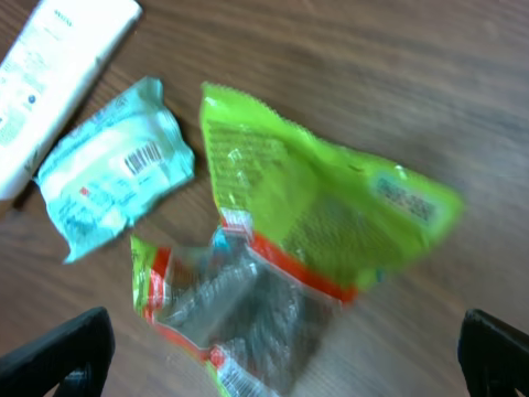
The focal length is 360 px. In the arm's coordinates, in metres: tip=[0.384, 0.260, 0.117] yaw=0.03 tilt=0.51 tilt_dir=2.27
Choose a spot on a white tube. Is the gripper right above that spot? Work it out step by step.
White tube: at (71, 36)
Where the gripper would land: (341, 263)
Error right in the picture ~ -0.202 m
Error up in the picture ~ 0.145 m
Picture right, in the arm's axes = (cos(yaw), sin(yaw)) = (cos(0.03), sin(0.03)) = (1.000, 0.030)
Picture up, in the arm's axes = (-sin(yaw), cos(yaw)) = (-0.030, 1.000)
Move = error right * picture right + error up * picture up = -0.202 * (1.000, 0.030) + 0.145 * (-0.030, 1.000) = (-0.206, 0.139) m
New position = tip + move = (0.384, 0.260) + (-0.206, 0.139) = (0.178, 0.399) m
Distance to move = sqrt((-0.206)**2 + 0.139**2) = 0.249 m
Lined up (within 0.02 m)? 0.249 >= 0.02, so no
